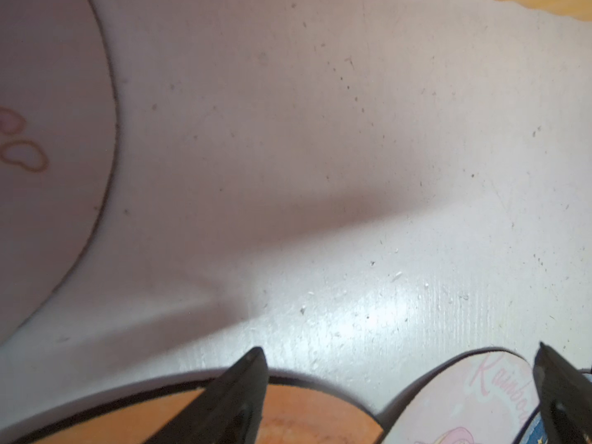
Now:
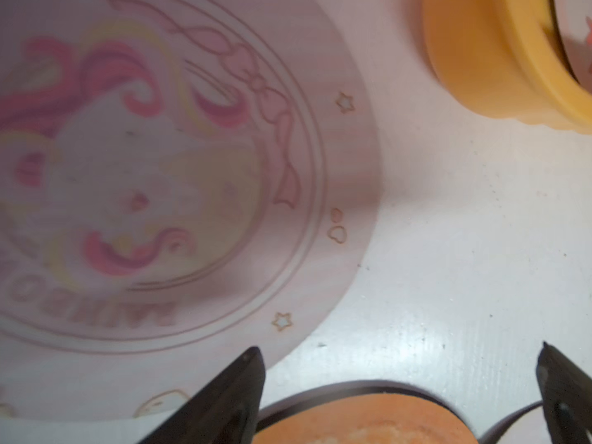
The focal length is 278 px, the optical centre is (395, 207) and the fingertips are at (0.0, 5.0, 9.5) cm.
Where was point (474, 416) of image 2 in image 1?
[367, 389]
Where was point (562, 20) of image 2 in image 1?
out of view
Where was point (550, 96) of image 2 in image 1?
out of view
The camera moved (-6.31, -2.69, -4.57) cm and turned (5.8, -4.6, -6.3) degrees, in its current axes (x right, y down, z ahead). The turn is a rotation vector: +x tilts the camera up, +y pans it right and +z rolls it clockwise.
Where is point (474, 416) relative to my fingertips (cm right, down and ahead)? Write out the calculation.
Match in image 1: (367, 389)
Lens distortion: small
Corrected for the turn = (367, 389) rotated by (-5.8, 4.6, 6.3) degrees = (365, 427)
Disparity in x = 365 - 474 = -109 px
Pixels from centre = 365 - 395 = -30 px
Depth = (focal length * move right - pixels from centre * move ahead) / disparity = (278 * (-6.31) - (-30) * (-4.57)) / (-109) = (-1754.18 - 137.1) / (-109) = -1891.28 / (-109) = 17.4 cm
Right of the camera ~ 4.9 cm
Down from the camera ~ 12.3 cm
From the fingertips = (right, down, depth) - fingertips = (4.9, 12.3, 17.4) - (0.0, 5.0, 9.5) = (4.9, 7.3, 7.9) cm
Between the fingers? no
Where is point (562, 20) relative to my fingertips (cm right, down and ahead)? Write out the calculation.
Match in image 1: out of view, so can't triangulate
Estimated depth ~ 15.7 cm
Right of the camera ~ 9.4 cm
Down from the camera ~ -9.9 cm
From the fingertips = (right, down, depth) - fingertips = (9.4, -9.9, 15.7) - (0.0, 5.0, 9.5) = (9.4, -14.9, 6.2) cm
Between the fingers? no
